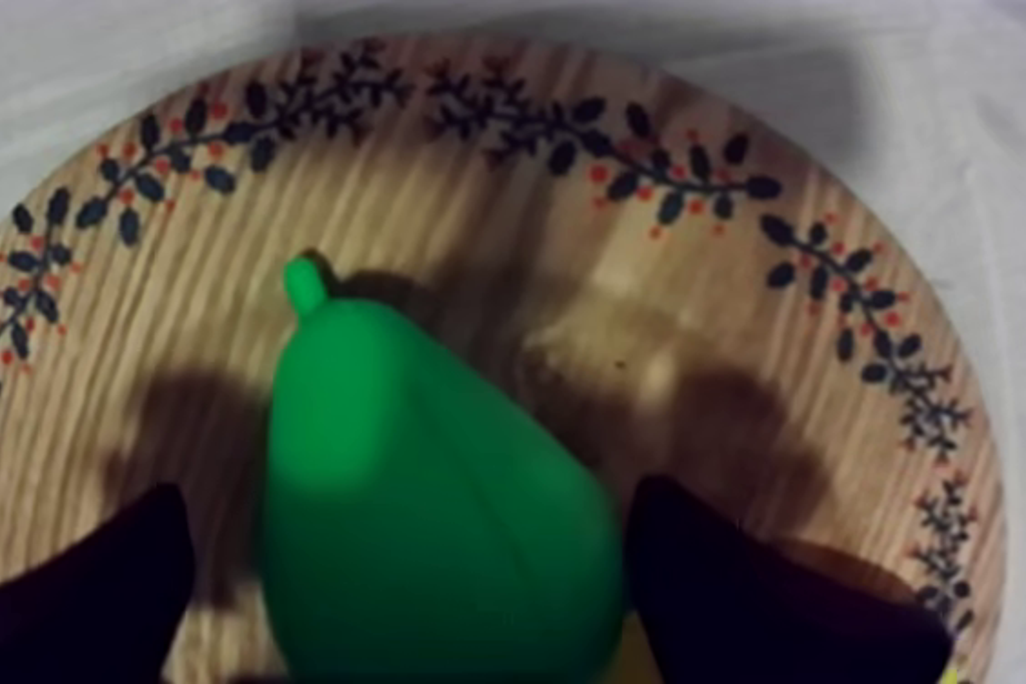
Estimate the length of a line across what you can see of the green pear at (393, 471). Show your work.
Physical size ~ 5.0 cm
Edge pixels: (267, 469), (591, 476)
Apparent size = sqrt((591 - 267)**2 + (476 - 469)**2) = 324 px
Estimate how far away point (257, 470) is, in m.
0.146
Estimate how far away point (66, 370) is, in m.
0.141
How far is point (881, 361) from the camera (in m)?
0.137
